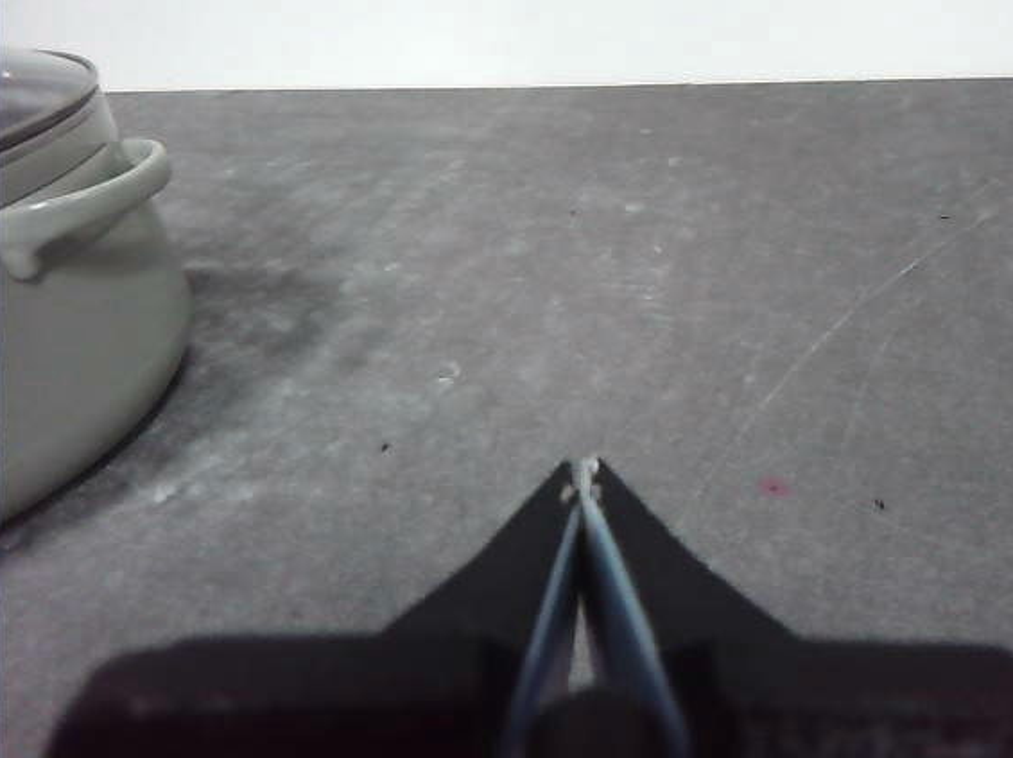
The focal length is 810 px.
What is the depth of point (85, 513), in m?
0.319
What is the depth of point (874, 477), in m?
0.302
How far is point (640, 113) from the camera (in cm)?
68.8
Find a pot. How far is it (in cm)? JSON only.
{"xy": [67, 292], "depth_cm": 29.4}
